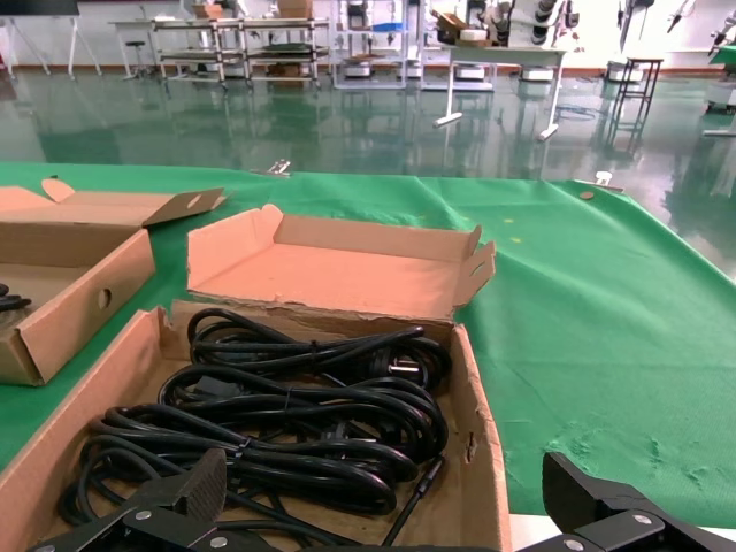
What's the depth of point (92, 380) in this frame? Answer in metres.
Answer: 0.277 meters
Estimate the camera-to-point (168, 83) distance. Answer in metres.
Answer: 5.079 meters
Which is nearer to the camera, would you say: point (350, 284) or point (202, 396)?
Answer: point (202, 396)
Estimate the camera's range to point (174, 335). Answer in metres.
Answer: 0.364 meters
